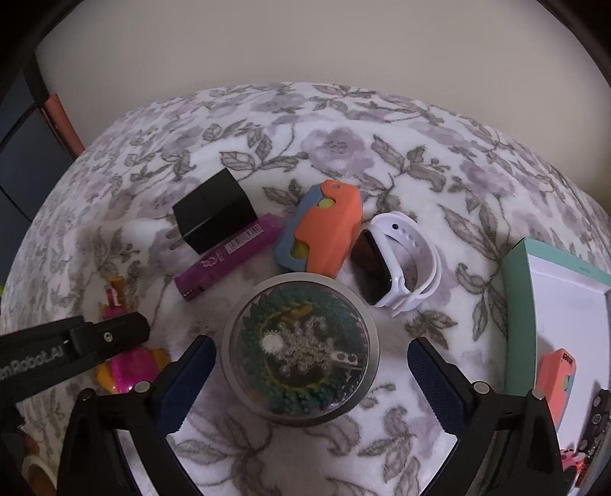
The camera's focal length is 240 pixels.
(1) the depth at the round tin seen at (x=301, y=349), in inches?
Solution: about 4 in
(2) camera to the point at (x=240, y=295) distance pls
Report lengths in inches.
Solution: about 5 in
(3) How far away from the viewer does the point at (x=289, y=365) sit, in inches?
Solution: about 4 in
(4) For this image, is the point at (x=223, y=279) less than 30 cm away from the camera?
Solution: yep
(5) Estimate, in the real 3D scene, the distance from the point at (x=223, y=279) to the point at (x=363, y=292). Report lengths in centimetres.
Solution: about 9 cm
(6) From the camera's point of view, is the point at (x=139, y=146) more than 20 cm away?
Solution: yep
